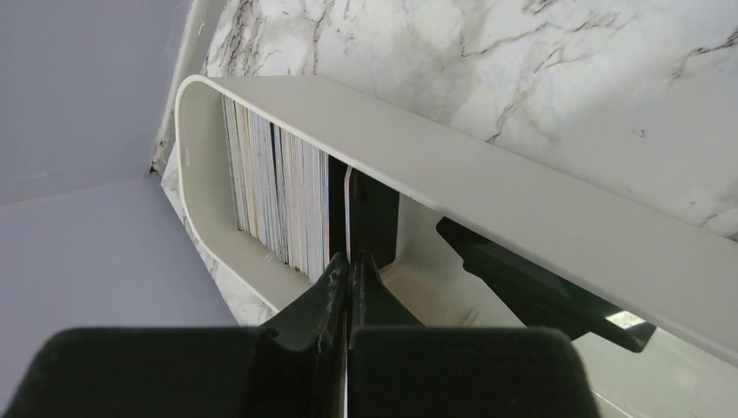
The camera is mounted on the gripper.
Between the point at (235,214) and the point at (315,230), the greater distance from the camera belongs to the point at (235,214).
Judging by eye, the point at (148,48) is 0.325 m from the camera.
The vector from the point at (31,258) to the point at (651,123) has a length of 0.520 m.
In this image, the depth of the point at (651,123) is roughly 0.137 m.
Comparing the point at (31,258) with the point at (719,284), the nearer to the camera is the point at (719,284).
The estimated depth of the point at (567,204) from the camera is 0.134 m.
